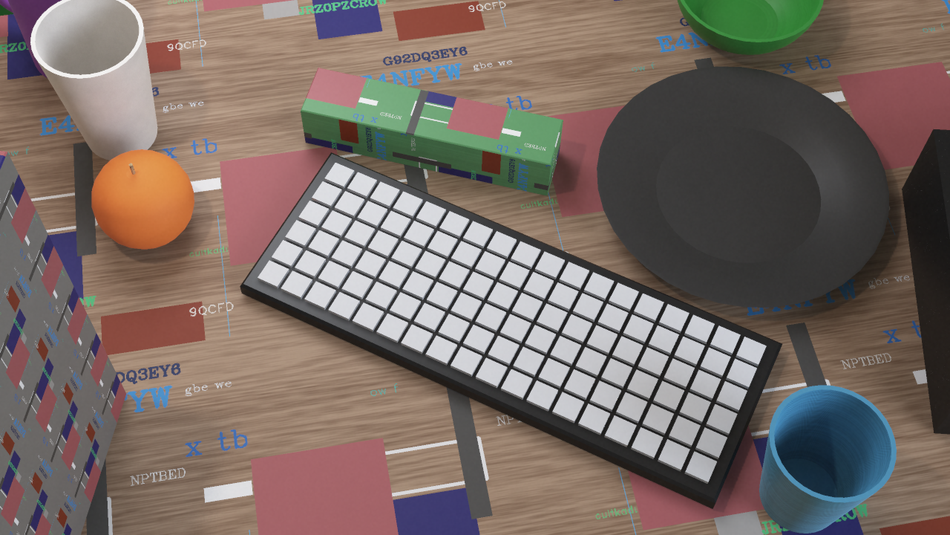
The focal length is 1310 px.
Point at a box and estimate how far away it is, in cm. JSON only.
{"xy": [432, 131], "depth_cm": 95.9}
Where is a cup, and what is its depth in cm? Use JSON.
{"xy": [824, 457], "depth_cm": 86.1}
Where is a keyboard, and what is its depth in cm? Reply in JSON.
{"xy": [518, 326], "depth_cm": 90.4}
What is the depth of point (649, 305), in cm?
91.5
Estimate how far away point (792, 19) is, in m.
1.057
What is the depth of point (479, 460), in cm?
87.1
